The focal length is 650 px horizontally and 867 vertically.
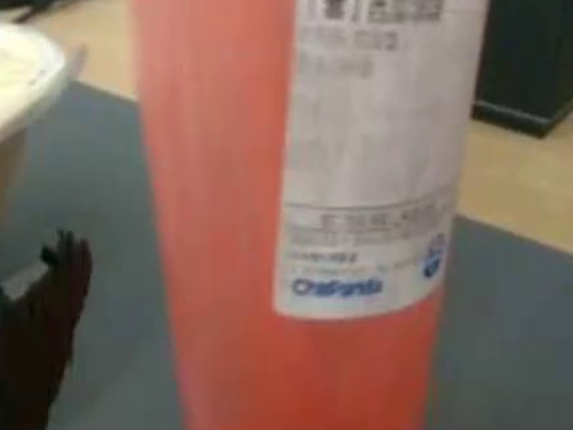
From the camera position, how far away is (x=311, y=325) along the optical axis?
11.7 centimetres

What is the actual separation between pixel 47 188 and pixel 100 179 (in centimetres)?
2.7

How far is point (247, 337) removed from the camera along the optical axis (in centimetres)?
12.0

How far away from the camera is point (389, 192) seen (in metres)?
0.110

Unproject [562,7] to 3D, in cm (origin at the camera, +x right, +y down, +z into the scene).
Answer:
(15.4, -8.7, 36.2)

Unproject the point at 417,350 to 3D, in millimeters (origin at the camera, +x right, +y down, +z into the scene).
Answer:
(27, 21, 131)

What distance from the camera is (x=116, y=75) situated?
1.693ft

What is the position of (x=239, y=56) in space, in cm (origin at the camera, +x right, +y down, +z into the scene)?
(-0.7, -1.8, 9.9)

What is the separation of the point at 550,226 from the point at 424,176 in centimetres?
21.1

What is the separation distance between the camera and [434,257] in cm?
12.5

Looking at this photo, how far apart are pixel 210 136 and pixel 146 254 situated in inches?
6.86

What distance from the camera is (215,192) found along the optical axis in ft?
0.363

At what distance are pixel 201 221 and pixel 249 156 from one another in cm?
1.6

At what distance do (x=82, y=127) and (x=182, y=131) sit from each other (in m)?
0.301

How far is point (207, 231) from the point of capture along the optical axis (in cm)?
11.5

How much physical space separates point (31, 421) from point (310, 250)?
50mm

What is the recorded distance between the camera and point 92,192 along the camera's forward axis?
32.1 centimetres

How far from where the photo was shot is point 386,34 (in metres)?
0.099
